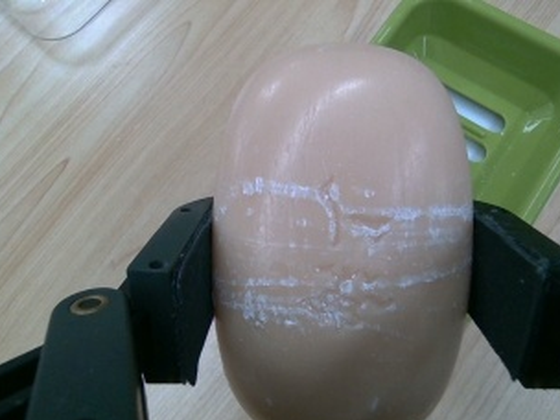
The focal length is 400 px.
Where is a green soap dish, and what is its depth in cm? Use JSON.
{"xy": [522, 80], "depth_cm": 17.6}
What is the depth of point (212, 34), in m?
0.218
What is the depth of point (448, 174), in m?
0.073
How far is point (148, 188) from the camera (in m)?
0.200
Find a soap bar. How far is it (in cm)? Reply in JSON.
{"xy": [343, 209], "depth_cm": 6.9}
